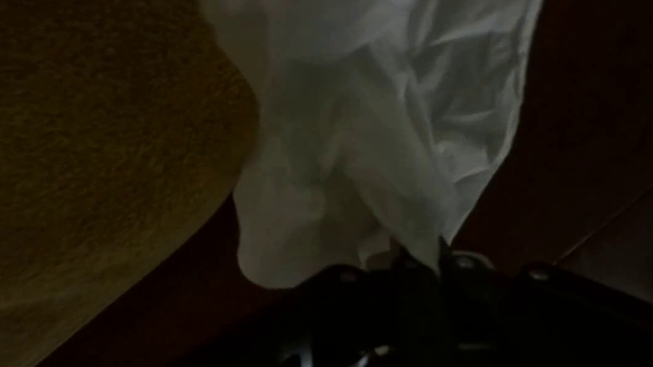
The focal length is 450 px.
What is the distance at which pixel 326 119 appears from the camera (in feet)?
0.533

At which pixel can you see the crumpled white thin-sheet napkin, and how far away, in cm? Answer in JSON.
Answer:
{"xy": [355, 114], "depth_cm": 15.6}

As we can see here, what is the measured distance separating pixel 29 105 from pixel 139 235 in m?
0.068

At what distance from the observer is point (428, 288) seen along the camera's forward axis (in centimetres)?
11.0

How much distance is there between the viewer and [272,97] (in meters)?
0.167

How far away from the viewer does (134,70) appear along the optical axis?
0.179 meters

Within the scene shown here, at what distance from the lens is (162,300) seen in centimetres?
23.3

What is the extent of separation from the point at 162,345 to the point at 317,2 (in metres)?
0.194

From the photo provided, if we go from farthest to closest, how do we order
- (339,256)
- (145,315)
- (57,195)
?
(145,315) → (57,195) → (339,256)

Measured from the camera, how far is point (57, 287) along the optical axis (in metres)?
0.207

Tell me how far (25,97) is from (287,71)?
0.101 metres

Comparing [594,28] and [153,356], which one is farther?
[153,356]

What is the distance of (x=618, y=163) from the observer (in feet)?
0.800

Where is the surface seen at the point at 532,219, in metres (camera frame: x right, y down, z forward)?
(0.115, 0.020, 0.252)

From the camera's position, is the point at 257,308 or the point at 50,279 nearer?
the point at 50,279

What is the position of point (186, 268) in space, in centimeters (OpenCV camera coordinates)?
(-7.0, 4.3, 22.7)

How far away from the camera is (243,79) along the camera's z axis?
0.187 m

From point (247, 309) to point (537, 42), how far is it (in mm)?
197
